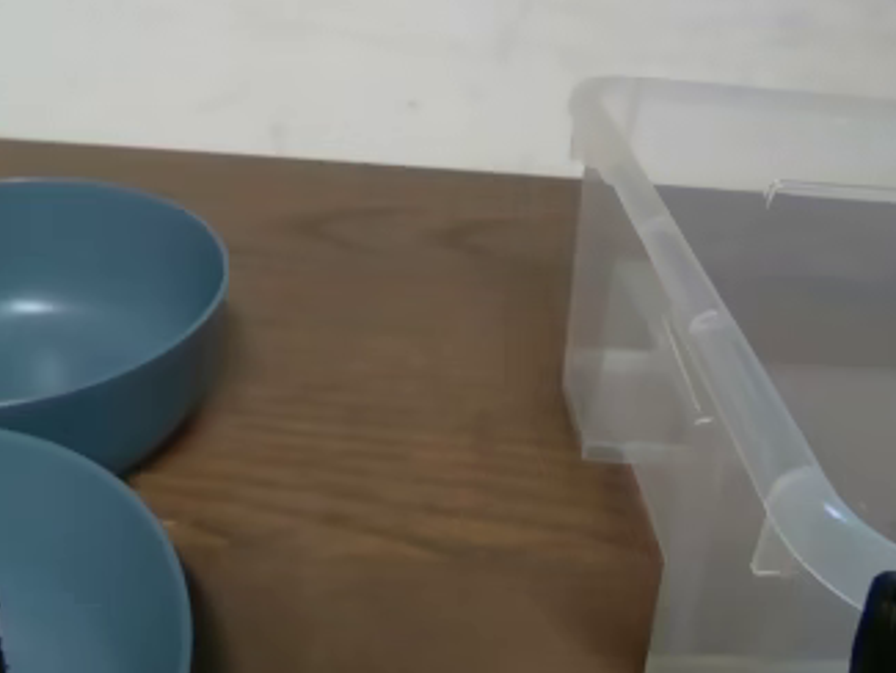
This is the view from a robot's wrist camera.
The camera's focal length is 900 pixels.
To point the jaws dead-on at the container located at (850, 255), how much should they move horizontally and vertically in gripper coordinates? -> Right: 19.8 cm / down: 8.4 cm
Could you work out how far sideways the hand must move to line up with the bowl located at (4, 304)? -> Left: 19.1 cm
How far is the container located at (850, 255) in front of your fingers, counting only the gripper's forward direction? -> 30.6 cm
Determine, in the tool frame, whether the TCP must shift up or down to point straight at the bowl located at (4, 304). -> Down
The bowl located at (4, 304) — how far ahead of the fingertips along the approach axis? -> 30.1 cm
